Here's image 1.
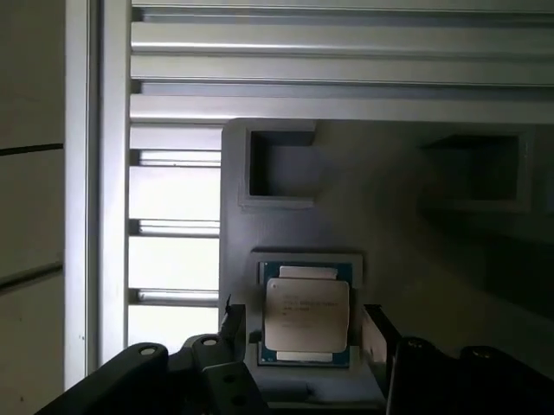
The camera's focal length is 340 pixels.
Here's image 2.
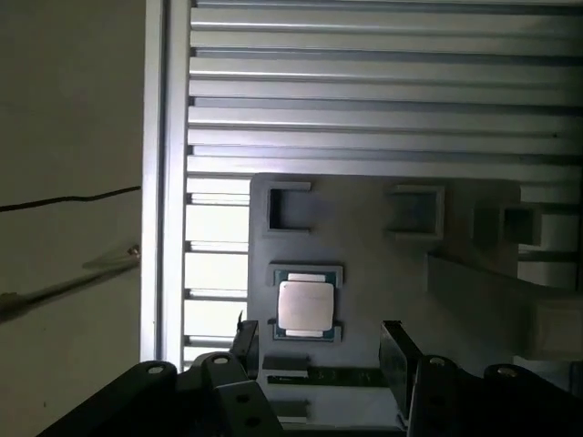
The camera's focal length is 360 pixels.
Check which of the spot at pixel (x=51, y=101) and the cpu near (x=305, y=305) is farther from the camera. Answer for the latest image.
spot at pixel (x=51, y=101)
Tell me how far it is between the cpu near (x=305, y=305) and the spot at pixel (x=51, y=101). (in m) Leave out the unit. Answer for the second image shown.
1.220
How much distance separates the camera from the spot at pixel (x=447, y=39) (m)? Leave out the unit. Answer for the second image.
0.287
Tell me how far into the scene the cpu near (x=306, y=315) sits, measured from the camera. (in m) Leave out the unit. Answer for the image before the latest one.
0.171
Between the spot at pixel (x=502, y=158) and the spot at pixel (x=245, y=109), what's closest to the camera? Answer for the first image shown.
spot at pixel (x=502, y=158)
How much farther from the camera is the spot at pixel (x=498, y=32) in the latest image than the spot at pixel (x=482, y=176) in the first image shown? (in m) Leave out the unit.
0.114
